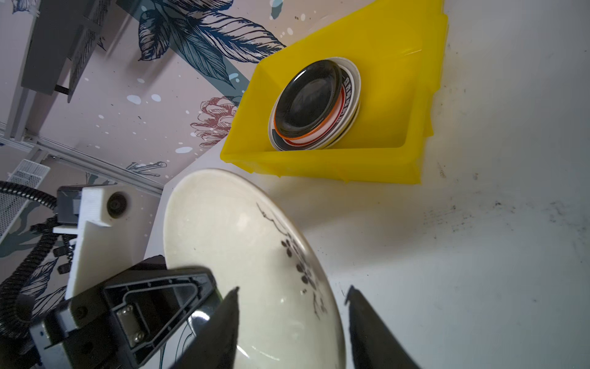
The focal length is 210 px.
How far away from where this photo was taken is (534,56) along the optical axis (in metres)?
0.242

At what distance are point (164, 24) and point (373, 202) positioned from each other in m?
0.551

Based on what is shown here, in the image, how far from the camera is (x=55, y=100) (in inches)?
22.26

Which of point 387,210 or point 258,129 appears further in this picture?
point 258,129

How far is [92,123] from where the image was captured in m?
0.634

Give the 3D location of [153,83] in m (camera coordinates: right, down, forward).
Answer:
(-0.378, -0.244, 0.554)

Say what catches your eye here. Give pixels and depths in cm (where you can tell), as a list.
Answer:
- yellow plastic bin (319, 163)
- dark plate (306, 102): 40.0 cm

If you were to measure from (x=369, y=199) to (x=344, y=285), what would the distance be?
0.116 m

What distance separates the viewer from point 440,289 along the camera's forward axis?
0.217 metres

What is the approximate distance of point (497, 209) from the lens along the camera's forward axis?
0.213m

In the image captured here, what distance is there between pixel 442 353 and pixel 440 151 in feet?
0.683

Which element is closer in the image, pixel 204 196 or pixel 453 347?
pixel 204 196

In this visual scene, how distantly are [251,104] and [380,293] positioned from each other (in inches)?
16.27

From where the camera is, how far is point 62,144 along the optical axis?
0.683 meters

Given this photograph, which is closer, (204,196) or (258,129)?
(204,196)

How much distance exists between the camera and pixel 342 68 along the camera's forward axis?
362mm

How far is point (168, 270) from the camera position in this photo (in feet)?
0.553

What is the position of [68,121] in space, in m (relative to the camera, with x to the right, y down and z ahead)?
(-0.678, -0.167, 0.621)
